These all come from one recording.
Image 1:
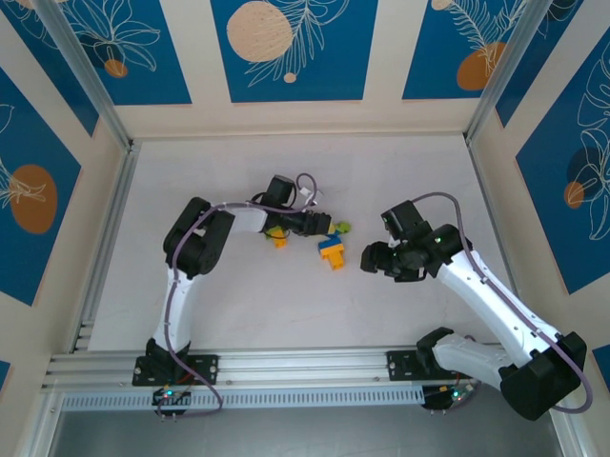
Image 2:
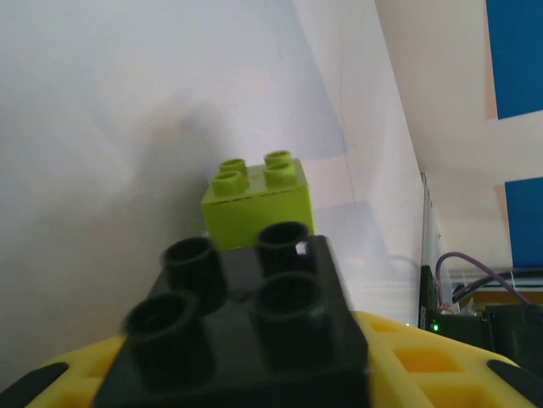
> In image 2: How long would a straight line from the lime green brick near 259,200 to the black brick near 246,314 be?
About 1.4 inches
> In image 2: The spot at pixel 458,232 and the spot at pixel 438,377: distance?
About 28.9 inches
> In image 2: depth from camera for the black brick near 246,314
About 2.7 inches
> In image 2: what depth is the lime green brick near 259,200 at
About 3.7 inches
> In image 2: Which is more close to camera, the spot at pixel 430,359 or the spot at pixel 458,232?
The spot at pixel 430,359
